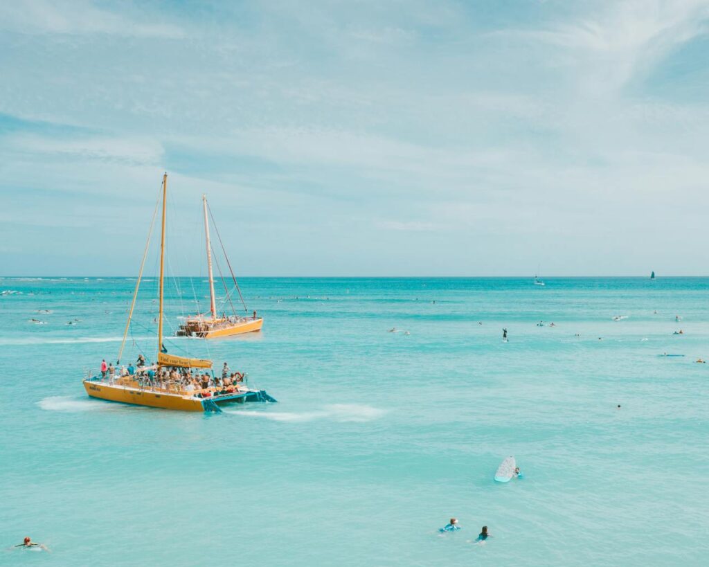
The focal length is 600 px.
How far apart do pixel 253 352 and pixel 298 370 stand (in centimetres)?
1431

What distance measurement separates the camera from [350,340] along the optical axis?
7619 cm

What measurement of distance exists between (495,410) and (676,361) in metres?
30.1

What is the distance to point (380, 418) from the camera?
122 feet

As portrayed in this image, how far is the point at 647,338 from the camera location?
78.7 m

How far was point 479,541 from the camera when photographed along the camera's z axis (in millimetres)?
21625

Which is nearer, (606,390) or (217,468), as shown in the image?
(217,468)

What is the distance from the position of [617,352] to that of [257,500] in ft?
174

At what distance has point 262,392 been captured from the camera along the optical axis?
1631 inches

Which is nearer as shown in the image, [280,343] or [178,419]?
[178,419]

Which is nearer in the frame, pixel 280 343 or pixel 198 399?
pixel 198 399

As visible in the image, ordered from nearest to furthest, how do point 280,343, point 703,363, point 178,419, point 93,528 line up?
point 93,528
point 178,419
point 703,363
point 280,343

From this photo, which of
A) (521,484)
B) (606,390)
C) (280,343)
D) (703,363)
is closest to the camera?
(521,484)

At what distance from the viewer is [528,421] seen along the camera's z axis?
120 feet

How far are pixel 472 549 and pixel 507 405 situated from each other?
20.6 metres

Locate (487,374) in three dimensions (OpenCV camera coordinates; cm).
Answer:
(1168, 799, 5269)

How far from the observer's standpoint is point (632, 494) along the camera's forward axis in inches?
1007

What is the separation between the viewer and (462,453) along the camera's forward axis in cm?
3058

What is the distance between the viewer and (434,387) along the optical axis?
154 ft

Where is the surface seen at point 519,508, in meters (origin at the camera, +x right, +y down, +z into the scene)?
(6.73, 9.17, 24.38)

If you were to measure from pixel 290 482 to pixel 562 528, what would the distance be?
1166 cm

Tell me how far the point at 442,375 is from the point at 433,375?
2.80 ft

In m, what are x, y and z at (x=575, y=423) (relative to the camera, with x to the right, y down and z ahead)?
(13.44, 8.50, 36.34)
